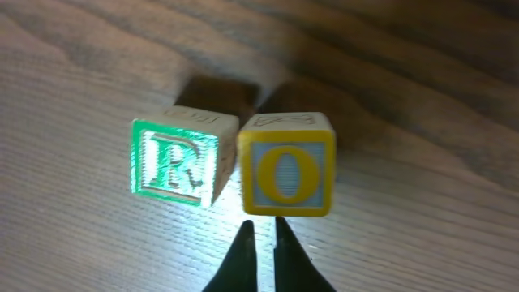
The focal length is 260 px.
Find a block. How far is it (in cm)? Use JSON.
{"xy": [285, 140], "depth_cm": 8.1}
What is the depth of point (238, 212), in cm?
12.5
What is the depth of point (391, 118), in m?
0.10
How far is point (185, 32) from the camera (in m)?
0.10
